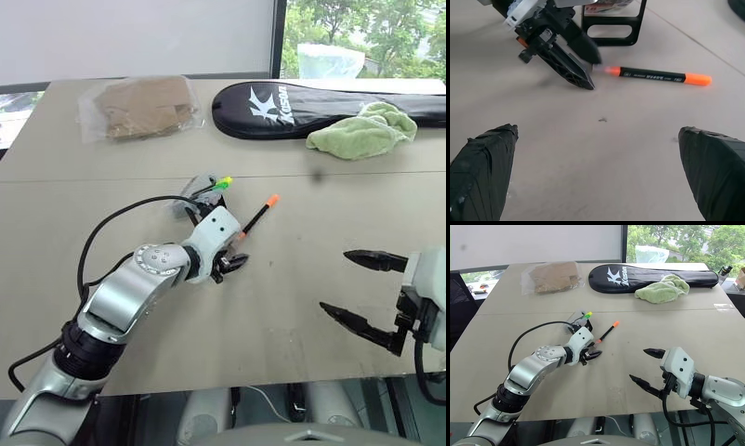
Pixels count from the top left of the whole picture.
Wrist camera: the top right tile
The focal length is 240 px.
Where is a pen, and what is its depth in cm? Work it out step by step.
Pixel: (658, 77)
Edges: (603, 70), (711, 81)
Size in the image = sqrt((711 - 603)^2 + (81 - 70)^2) = 109 px
Actual size ≈ 12.1 cm
Distance = focal length * actual size / size in the image = 240 * 12.1 / 109 = 26.6 cm
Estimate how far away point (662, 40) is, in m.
0.317
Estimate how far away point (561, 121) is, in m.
0.229
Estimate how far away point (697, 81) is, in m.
0.266
